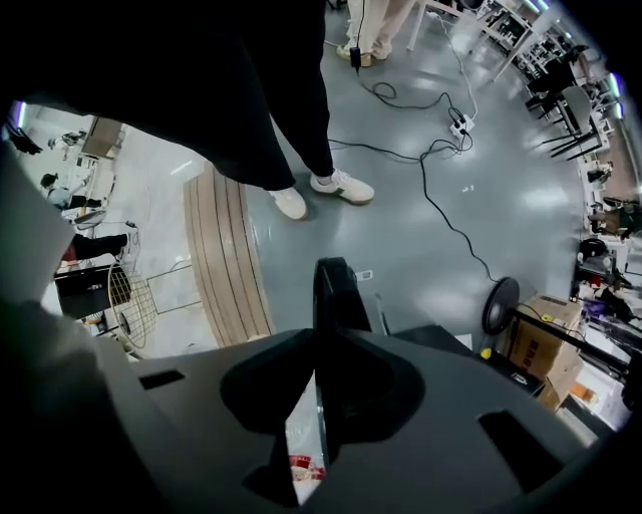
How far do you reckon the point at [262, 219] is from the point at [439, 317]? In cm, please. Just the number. 107.3
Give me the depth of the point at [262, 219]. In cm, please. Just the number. 68.5
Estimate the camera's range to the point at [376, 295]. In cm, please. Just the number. 69.8
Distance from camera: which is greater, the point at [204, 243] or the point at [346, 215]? point at [204, 243]
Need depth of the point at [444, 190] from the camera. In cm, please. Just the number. 62.3
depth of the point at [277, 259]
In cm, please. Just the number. 70.2
